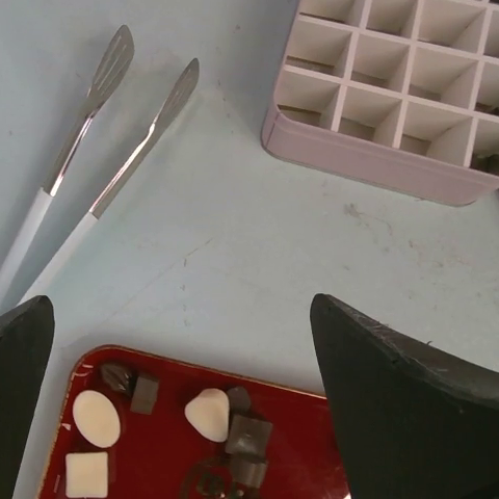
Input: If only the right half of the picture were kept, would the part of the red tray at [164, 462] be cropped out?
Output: yes
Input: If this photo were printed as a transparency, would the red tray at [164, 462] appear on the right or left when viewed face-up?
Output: left
